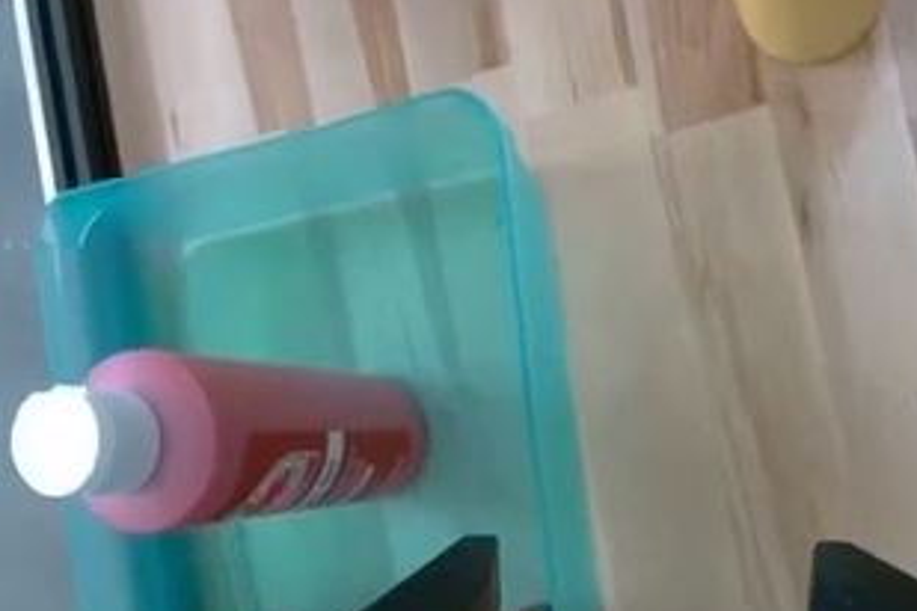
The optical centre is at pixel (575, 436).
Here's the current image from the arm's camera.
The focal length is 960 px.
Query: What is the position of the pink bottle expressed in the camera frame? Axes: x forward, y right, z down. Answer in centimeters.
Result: [25.0, -9.9, 0.1]
